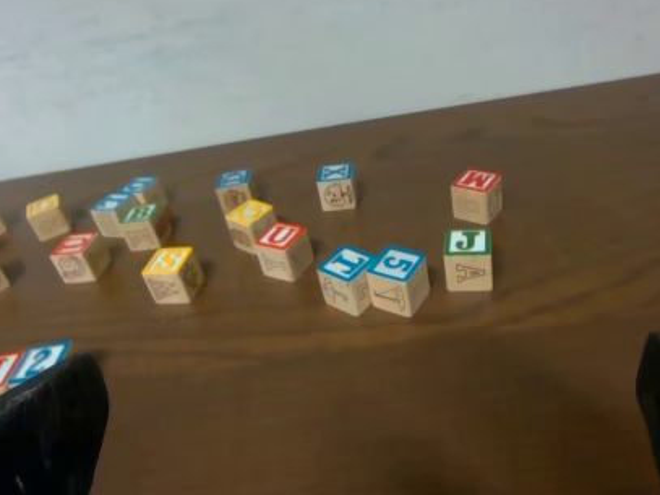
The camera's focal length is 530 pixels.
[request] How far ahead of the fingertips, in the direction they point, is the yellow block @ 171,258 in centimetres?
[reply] 26.3
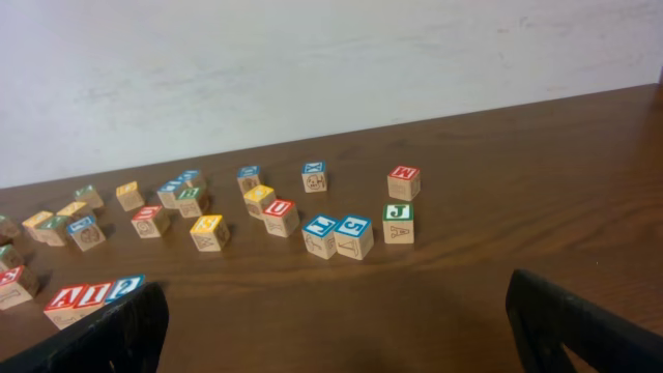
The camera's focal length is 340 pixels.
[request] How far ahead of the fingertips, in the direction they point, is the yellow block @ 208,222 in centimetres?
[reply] 26.3
